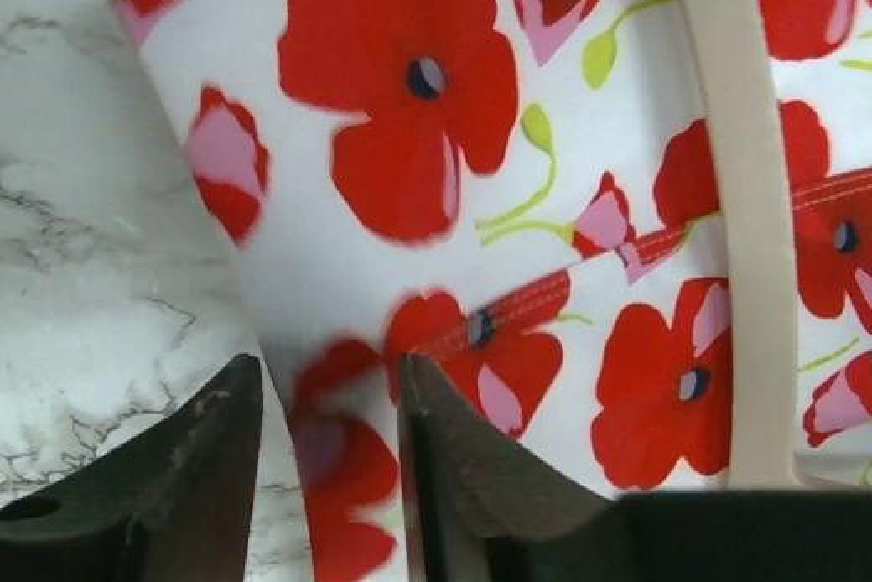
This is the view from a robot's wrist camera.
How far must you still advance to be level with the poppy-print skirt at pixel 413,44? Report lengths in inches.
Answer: Still 2.7 in.
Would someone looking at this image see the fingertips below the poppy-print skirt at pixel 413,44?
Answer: Yes.
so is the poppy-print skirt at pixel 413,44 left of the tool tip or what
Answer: No
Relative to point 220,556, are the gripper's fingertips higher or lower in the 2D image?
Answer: In the 2D image, the gripper's fingertips appear higher than point 220,556.
